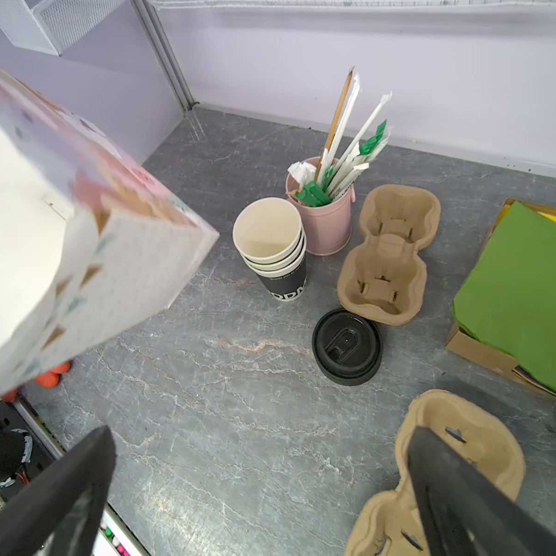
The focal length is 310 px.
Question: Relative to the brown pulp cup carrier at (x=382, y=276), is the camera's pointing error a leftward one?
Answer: yes

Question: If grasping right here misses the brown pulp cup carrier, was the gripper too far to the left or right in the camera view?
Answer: left

